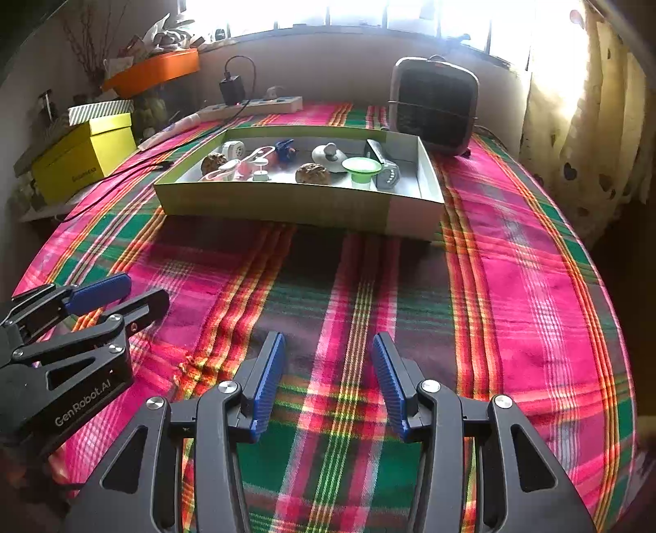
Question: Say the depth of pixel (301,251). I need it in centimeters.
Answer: It's roughly 17.2 centimeters from the lens.

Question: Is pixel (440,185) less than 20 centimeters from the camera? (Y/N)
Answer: N

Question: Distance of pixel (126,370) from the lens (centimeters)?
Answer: Estimated at 7.3 centimeters.

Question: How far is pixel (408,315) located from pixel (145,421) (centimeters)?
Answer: That's roughly 13.6 centimeters.

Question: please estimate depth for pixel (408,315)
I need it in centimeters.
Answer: It's 13.9 centimeters away.

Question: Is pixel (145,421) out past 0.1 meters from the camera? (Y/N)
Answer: N

